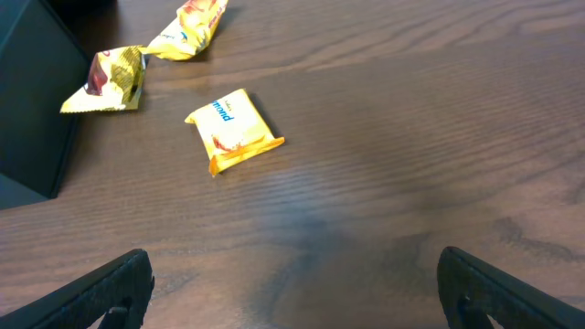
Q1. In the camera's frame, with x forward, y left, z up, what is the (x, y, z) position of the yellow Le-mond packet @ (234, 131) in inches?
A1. (9.0, 1.7, 1.0)

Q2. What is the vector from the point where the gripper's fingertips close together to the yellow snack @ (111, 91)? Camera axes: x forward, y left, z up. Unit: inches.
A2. (6.5, 6.2, 3.9)

